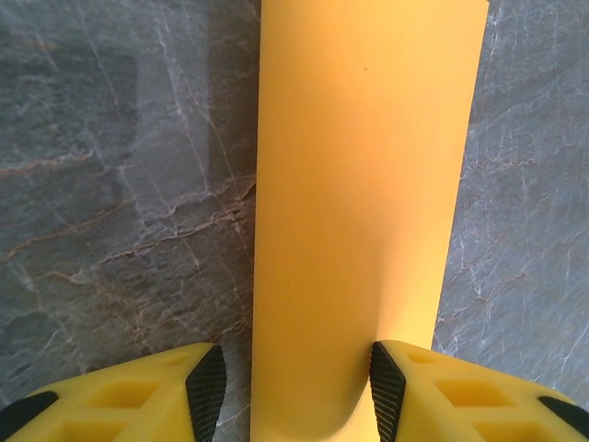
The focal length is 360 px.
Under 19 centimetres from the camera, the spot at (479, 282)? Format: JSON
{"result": true}
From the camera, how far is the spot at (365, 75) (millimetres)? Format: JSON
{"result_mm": 86}
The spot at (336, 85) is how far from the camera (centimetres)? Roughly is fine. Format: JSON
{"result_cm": 8}
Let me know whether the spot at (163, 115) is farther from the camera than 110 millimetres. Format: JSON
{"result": false}
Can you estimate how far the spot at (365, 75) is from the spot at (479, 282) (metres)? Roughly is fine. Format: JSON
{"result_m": 0.11}
